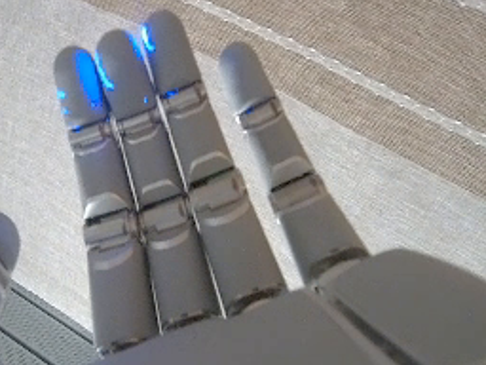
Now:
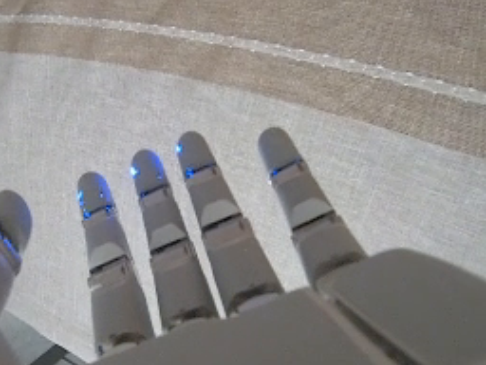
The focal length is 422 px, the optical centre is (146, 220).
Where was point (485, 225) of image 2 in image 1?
[373, 201]
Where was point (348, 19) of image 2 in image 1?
[293, 0]
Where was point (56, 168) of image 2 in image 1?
[1, 93]
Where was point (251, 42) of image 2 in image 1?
[205, 3]
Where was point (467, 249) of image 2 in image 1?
[357, 220]
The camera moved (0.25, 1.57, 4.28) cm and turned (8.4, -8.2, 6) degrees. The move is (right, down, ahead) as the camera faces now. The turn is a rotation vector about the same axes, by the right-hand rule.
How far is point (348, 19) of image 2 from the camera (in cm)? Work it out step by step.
In image 1: (293, 0)
Lens distortion: small, but non-square pixels can throw off triangulation
Depth by eye ≈ 48.5 cm
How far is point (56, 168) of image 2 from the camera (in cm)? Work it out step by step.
In image 1: (1, 93)
Lens distortion: small, but non-square pixels can throw off triangulation
Depth by eye ≈ 78.6 cm
